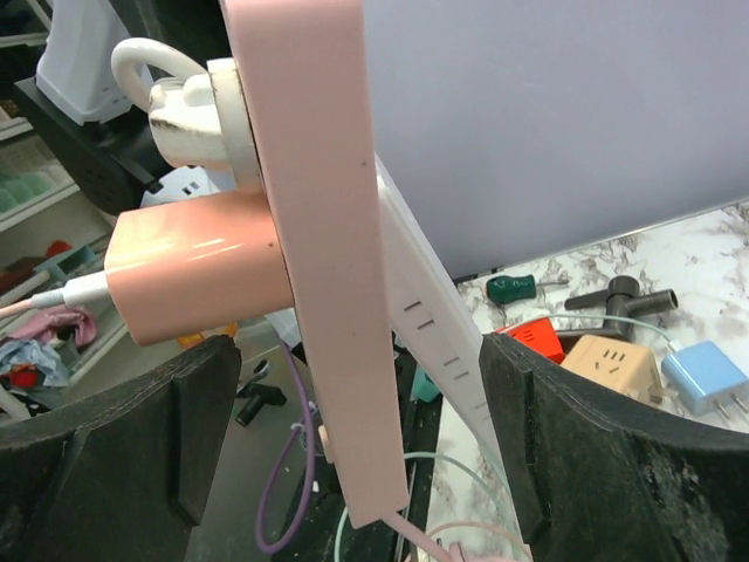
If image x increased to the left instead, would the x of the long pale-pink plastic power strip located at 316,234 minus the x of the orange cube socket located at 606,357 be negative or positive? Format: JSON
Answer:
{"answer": "positive"}
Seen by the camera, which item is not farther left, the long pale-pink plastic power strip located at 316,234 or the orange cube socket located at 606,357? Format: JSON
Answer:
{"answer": "the orange cube socket"}
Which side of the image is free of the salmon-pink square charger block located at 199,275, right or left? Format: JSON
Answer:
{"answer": "right"}
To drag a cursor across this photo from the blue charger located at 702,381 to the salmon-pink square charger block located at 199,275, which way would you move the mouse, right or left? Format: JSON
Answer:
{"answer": "left"}
